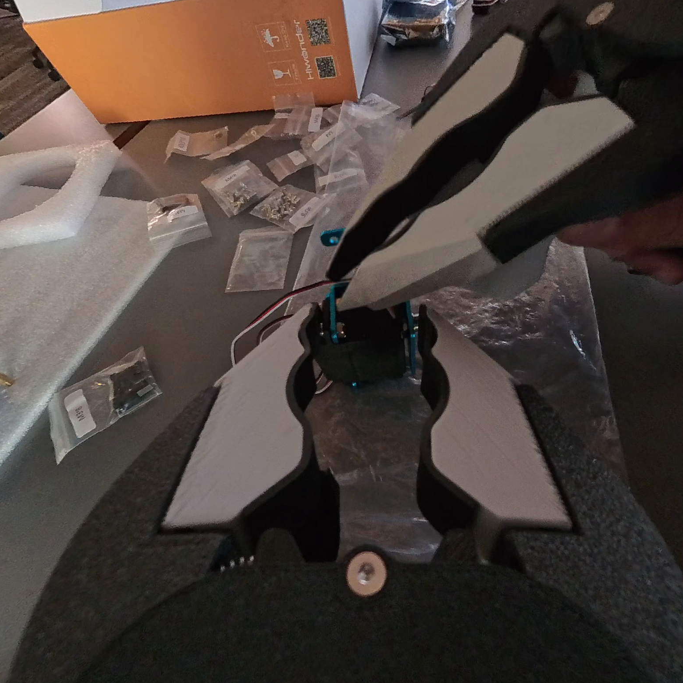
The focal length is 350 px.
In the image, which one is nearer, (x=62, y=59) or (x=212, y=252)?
(x=212, y=252)

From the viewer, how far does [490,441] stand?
75 millimetres

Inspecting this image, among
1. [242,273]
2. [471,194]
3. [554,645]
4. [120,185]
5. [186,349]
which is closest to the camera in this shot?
[554,645]

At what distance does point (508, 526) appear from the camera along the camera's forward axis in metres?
0.06

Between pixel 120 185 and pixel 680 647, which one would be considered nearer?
pixel 680 647

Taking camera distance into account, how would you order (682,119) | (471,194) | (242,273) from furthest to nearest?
(242,273), (471,194), (682,119)

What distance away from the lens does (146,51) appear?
330mm

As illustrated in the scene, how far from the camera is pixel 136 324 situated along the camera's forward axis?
0.24 m

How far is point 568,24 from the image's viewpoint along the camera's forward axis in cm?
9.6

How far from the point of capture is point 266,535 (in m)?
0.06

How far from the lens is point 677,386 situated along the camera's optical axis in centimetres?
15.2

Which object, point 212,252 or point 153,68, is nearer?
point 212,252

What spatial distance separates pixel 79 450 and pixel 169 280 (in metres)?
0.12

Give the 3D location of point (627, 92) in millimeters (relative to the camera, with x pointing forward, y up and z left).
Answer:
(78, 58, -67)

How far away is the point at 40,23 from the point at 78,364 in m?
0.32

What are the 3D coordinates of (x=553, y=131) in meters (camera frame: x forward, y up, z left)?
(0.088, 0.055, -0.056)

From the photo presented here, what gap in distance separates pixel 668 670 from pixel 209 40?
1.409 feet

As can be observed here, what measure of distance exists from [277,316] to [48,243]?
0.704 feet

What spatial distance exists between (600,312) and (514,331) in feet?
0.15

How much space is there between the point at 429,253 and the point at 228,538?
88 mm

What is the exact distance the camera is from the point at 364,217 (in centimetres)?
13.4

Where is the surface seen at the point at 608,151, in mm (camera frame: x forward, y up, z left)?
(77, 44, -62)

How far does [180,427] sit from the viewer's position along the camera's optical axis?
0.274ft
